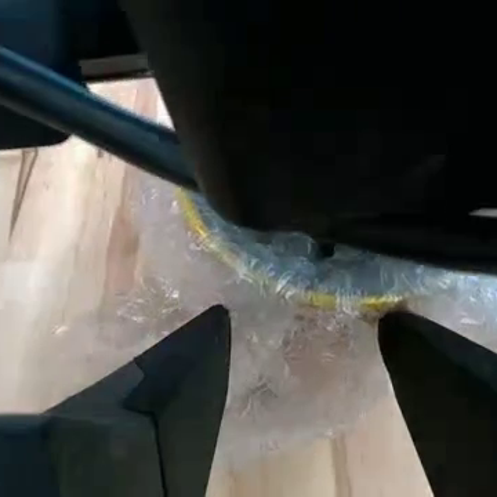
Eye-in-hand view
What's the distance between the gripper's fingertips and the bubble wrap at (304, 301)?
0.009 m
